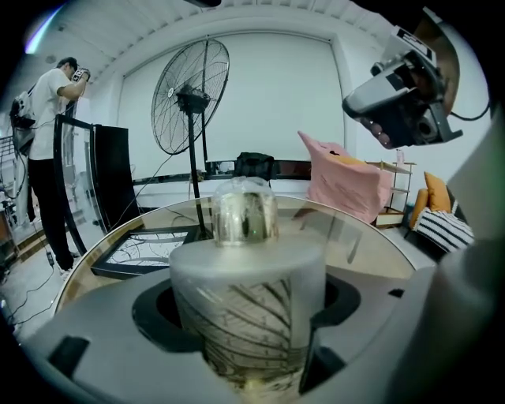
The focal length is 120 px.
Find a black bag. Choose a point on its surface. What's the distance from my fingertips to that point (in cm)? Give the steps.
Where the fingertips would meet: at (260, 257), depth ~ 11.0 cm
Black bag: at (249, 164), depth ~ 115.1 cm
Forward = object depth - fingertip depth = 115.1 - 11.0 = 104.1 cm
Right of the fingertips ~ -2.9 cm
Down from the fingertips ~ -43.4 cm
Straight-line distance = sqrt(forward**2 + right**2 + down**2) = sqrt(104.1**2 + (-2.9)**2 + (-43.4)**2) = 112.8 cm
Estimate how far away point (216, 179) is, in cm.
149.1
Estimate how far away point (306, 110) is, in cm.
109.7
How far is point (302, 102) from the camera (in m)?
1.072
